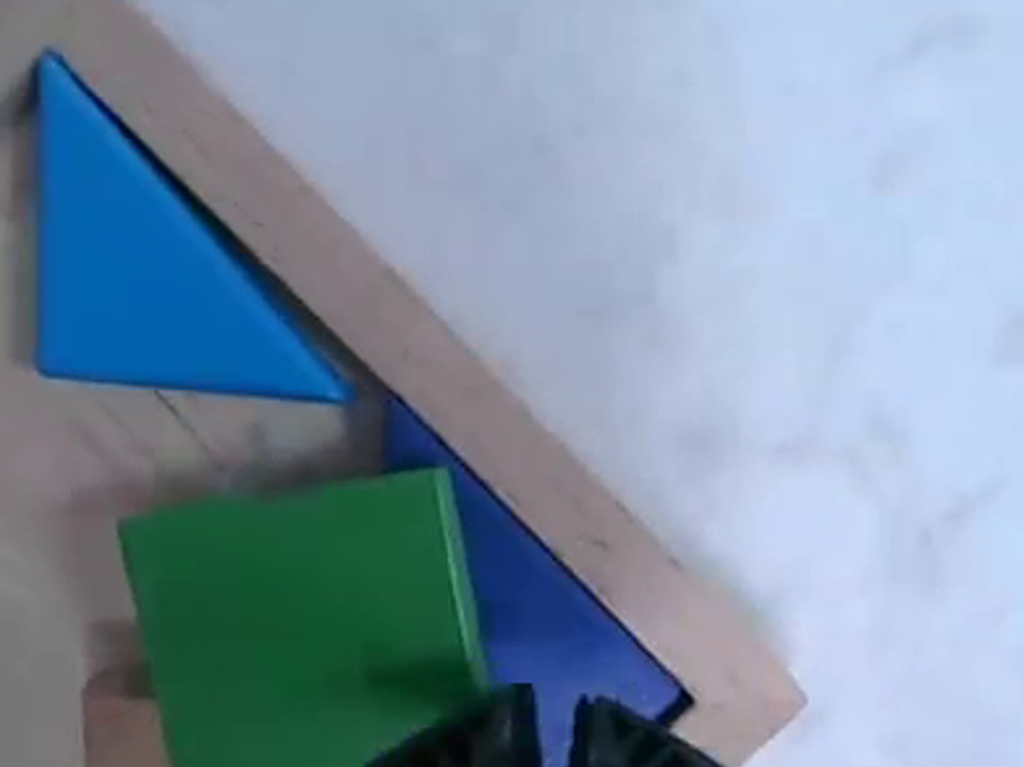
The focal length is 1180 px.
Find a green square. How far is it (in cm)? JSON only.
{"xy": [299, 634], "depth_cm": 13.1}
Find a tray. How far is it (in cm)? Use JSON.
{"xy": [601, 561], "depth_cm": 13.5}
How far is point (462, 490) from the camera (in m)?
0.133
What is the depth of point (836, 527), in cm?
14.4
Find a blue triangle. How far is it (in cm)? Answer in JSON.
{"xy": [145, 286], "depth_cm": 12.6}
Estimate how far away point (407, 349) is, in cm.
13.0
